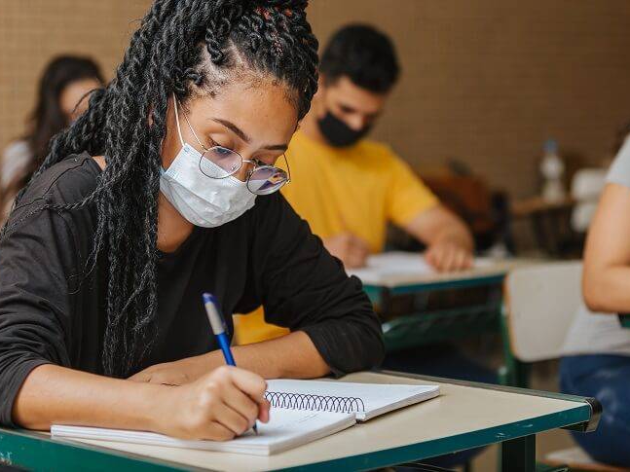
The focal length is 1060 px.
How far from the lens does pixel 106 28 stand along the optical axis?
195 inches

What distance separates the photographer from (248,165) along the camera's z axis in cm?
148

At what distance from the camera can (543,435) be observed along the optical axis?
3778 mm

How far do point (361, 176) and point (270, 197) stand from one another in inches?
67.0

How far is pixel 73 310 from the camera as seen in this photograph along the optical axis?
1428 millimetres

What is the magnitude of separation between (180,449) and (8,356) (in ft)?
0.86

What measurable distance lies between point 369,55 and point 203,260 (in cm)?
179

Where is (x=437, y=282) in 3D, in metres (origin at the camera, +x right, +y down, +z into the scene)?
(0.36, 0.14, 3.07)

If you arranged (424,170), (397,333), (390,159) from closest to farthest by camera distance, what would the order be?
(397,333) → (390,159) → (424,170)

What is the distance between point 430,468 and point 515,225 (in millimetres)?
5500

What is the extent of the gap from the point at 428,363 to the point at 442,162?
139 inches

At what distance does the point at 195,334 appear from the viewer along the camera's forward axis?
1.66m

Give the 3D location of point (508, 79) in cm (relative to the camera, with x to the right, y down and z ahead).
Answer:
(124, -101, 675)

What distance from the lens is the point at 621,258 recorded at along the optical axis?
7.63ft

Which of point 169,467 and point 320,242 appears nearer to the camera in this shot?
point 169,467

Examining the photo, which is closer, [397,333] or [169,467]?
[169,467]

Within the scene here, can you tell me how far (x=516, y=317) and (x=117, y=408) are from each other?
59.4 inches

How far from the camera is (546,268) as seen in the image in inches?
103

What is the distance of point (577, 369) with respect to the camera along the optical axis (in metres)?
2.41

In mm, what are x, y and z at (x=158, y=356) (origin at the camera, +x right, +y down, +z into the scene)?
(-239, 184, 1622)

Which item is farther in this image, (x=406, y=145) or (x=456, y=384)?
(x=406, y=145)

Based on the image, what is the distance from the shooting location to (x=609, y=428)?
2.20 metres

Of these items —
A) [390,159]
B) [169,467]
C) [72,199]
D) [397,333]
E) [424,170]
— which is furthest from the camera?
[424,170]
